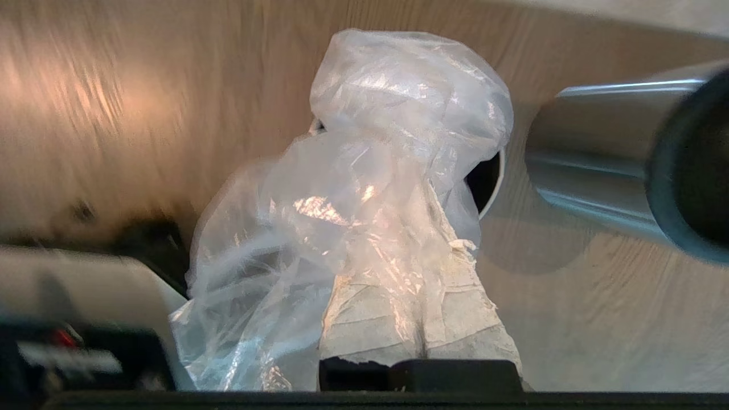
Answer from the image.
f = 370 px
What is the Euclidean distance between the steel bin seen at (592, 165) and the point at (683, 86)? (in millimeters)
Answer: 132
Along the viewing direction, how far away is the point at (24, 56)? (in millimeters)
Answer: 669
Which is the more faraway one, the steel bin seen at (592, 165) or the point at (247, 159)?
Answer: point at (247, 159)
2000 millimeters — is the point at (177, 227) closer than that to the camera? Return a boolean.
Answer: true
